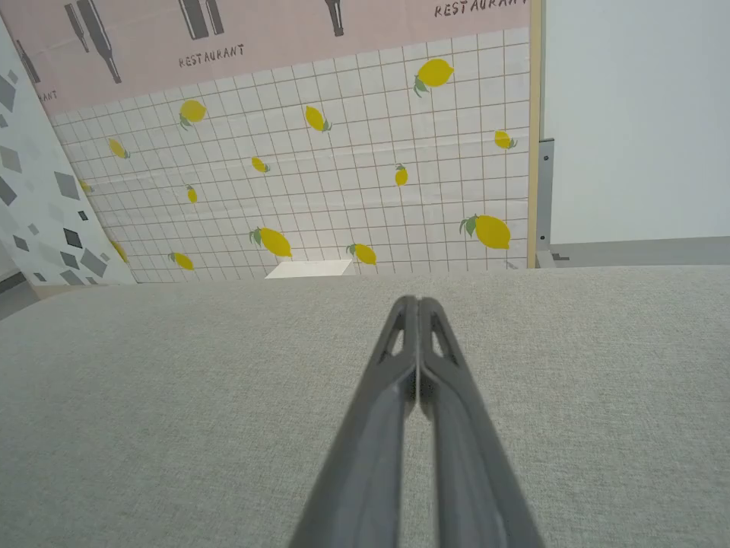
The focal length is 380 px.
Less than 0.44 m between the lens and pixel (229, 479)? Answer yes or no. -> yes
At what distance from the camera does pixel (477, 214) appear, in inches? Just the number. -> 34.2
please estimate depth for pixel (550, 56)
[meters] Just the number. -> 0.816
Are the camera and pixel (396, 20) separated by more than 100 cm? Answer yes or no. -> no
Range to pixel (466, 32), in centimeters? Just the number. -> 70.1
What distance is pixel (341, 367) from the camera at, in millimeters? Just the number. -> 299
